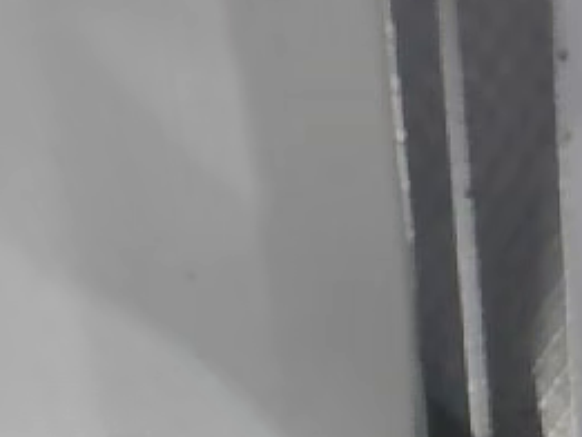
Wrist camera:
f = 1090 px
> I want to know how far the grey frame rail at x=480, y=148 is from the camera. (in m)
0.12m
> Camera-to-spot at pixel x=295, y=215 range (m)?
0.13m
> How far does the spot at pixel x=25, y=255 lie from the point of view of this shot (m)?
0.14m
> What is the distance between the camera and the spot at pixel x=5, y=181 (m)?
0.13m
